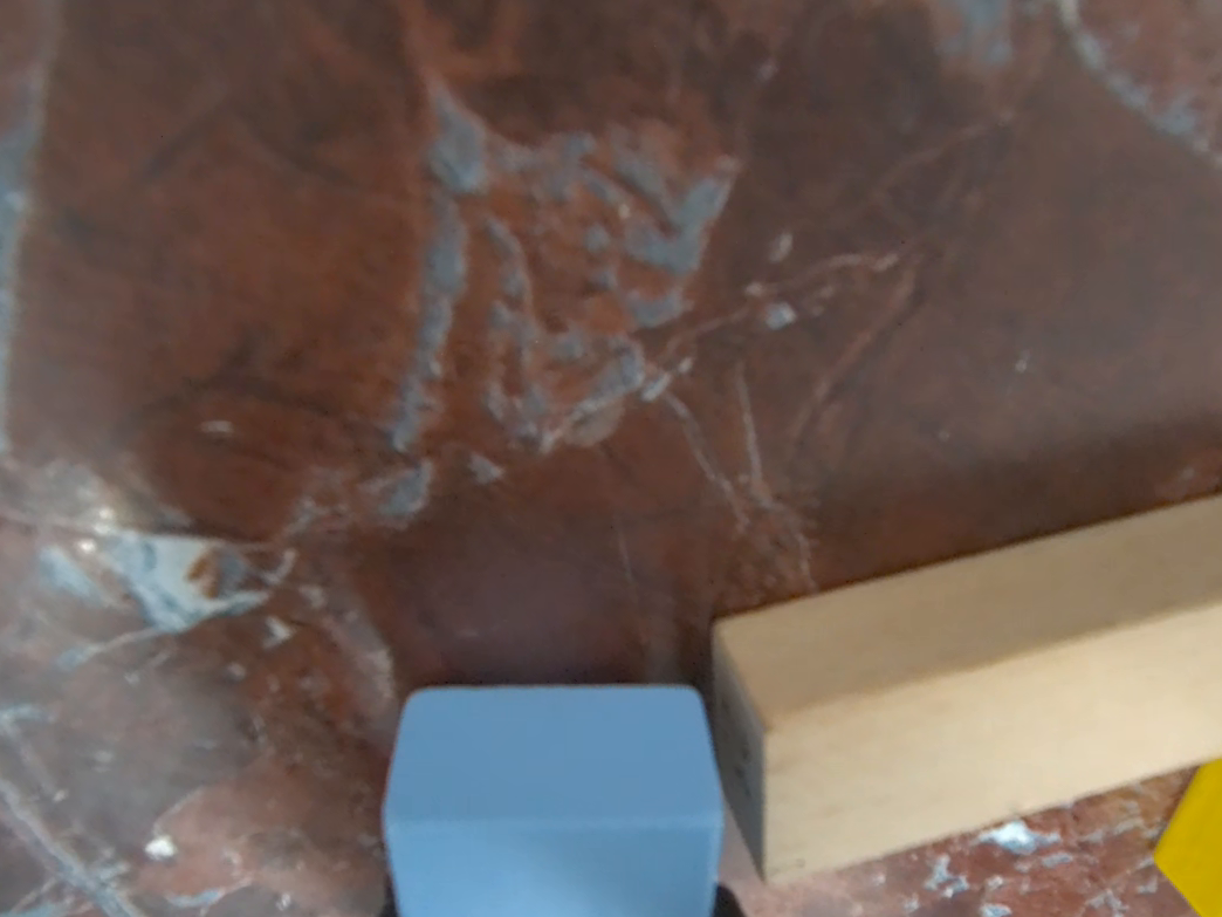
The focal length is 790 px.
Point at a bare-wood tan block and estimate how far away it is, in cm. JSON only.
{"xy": [927, 704], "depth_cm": 7.4}
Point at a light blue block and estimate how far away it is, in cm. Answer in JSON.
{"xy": [553, 796], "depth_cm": 6.8}
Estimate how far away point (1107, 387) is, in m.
0.079
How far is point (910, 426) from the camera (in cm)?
7.7
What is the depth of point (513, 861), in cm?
6.9
